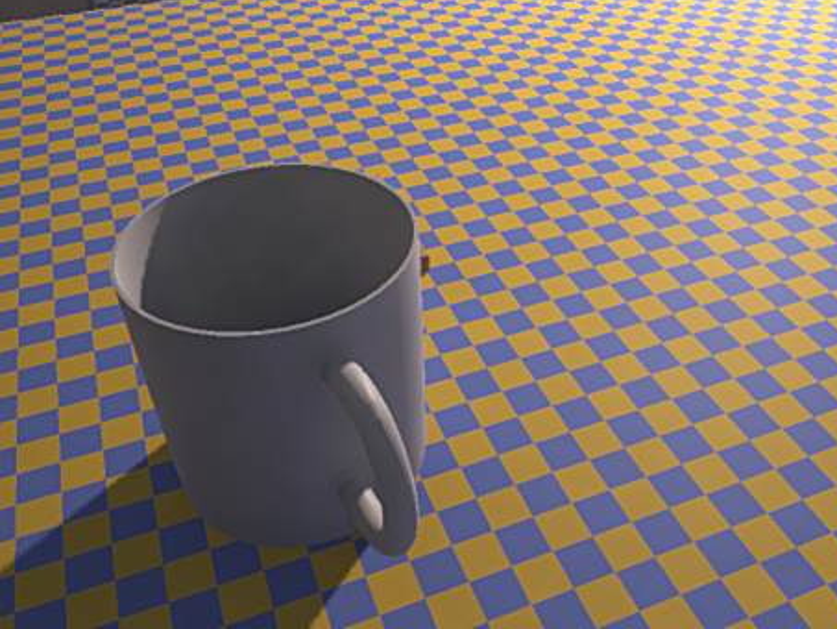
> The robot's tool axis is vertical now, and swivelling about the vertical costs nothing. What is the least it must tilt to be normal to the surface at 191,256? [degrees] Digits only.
89
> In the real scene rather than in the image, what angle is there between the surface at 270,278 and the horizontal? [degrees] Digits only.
89
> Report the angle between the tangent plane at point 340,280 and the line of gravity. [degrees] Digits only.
1
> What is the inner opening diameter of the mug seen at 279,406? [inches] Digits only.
3.6
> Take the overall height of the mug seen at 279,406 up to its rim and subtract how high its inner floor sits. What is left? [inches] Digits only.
3.6
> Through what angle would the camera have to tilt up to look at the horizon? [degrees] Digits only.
39
